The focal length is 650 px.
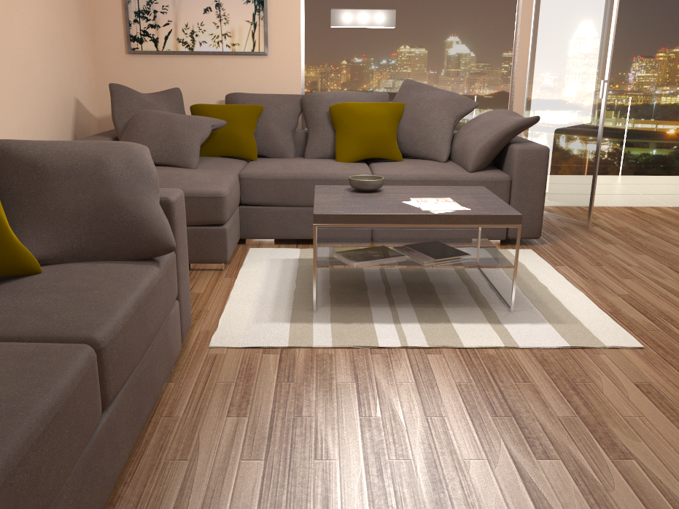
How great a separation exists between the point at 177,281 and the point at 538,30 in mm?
4420

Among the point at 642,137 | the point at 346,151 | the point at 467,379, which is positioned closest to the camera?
the point at 467,379

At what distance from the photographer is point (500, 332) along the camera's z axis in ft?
10.9

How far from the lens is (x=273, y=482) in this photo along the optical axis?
2.11 m

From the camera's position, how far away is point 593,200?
5496 mm

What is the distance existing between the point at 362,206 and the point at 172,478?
191cm

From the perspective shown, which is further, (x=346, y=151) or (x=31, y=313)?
(x=346, y=151)

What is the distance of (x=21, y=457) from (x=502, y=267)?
271cm

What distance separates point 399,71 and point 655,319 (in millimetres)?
3420

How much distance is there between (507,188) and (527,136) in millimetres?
1525

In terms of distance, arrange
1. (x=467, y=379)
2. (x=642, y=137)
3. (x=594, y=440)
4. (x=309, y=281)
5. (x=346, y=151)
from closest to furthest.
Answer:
(x=594, y=440), (x=467, y=379), (x=309, y=281), (x=346, y=151), (x=642, y=137)

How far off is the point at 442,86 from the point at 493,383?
12.8ft

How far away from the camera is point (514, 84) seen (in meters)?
6.04

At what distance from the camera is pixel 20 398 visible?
1.49 meters

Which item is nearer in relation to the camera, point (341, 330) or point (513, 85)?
point (341, 330)

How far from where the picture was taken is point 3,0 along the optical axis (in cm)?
421

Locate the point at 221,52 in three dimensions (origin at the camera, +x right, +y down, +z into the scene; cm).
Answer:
(-107, -182, 585)

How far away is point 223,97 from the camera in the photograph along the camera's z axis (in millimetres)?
5991

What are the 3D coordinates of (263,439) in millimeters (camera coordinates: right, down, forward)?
(-276, 673, 2349)

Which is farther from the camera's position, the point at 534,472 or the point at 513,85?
the point at 513,85

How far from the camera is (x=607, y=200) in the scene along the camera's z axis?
22.1 feet

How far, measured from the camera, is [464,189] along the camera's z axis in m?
4.15

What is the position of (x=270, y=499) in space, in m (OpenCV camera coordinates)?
(-0.22, 0.77, 2.02)
